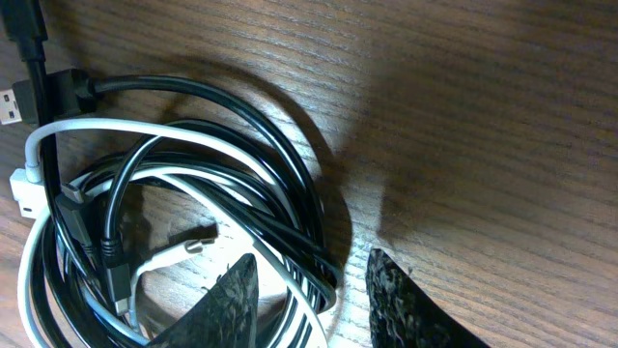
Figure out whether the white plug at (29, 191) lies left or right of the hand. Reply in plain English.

For alignment with the white plug at (29, 191), the direction of travel is left.

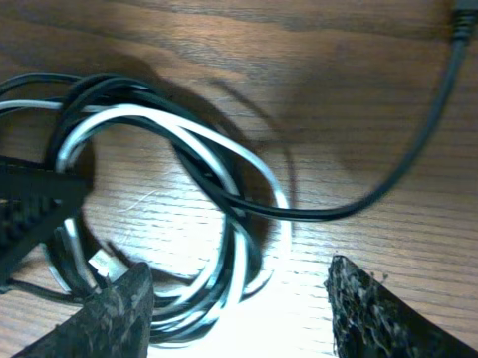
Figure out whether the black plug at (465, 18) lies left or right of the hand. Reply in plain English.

For alignment with the black plug at (465, 18), the direction of travel is right.

